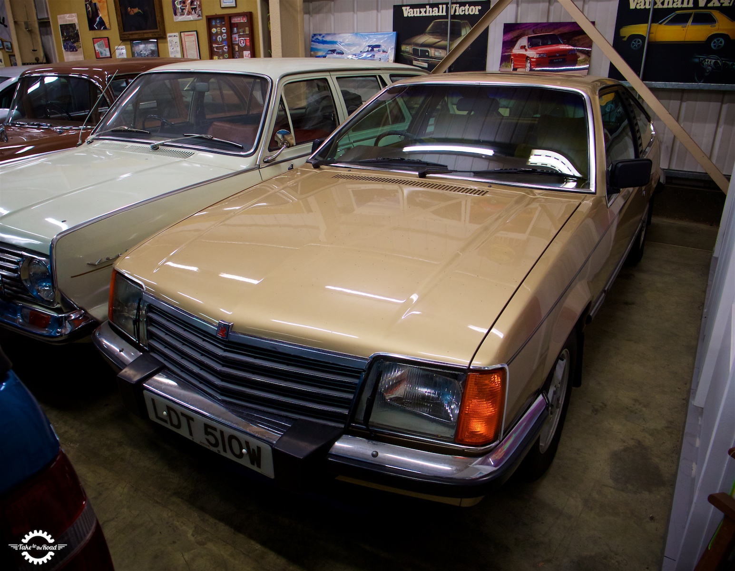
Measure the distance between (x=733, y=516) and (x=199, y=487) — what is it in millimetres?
1793

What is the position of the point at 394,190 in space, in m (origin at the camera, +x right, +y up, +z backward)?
(0.12, 0.43, -2.37)

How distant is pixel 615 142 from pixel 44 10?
1103 cm

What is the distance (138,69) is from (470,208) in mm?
3956

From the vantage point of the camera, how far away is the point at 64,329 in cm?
237

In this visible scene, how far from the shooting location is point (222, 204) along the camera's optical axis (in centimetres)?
241

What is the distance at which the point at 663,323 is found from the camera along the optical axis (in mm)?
3332

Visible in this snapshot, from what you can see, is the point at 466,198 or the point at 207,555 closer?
the point at 207,555

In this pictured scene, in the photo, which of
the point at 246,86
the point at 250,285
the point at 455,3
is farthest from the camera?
the point at 455,3

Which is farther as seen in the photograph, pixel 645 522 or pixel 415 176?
pixel 415 176

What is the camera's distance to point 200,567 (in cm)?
177

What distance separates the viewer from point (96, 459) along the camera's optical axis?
89.4 inches

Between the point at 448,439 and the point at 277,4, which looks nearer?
the point at 448,439

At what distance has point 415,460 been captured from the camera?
1438mm

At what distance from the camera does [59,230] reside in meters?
2.33

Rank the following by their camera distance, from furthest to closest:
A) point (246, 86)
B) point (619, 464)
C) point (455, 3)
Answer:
point (455, 3)
point (246, 86)
point (619, 464)

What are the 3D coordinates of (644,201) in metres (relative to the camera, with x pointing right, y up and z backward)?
(1.82, 0.55, -3.44)

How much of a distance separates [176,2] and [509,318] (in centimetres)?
843

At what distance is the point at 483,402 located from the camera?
141cm

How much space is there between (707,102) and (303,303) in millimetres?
5174

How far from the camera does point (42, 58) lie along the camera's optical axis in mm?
9938

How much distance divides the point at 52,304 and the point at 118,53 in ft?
27.1

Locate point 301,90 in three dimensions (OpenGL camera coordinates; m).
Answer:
(-0.44, 1.30, -3.50)
